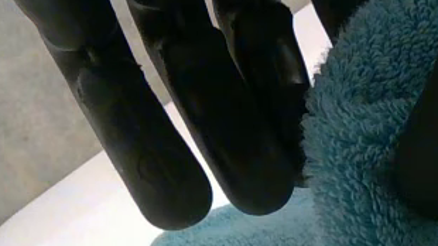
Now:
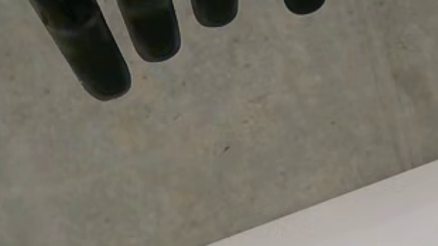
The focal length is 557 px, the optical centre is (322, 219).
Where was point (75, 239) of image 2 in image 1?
[57, 112]
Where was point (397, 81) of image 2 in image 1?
out of view
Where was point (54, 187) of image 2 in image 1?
[13, 60]
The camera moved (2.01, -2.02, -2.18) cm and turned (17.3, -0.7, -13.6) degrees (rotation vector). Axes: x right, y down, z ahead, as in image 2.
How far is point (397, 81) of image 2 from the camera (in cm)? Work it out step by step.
In image 1: out of view, so can't triangulate
Estimated depth: about 68.2 cm
